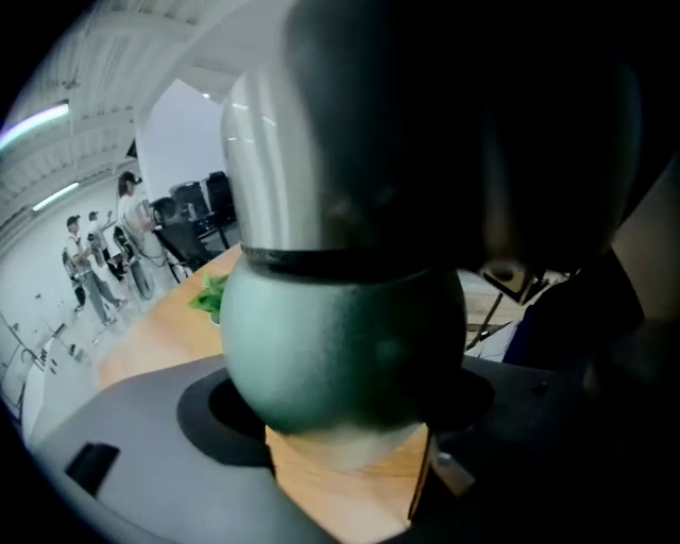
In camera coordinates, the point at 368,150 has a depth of 3.3 cm.
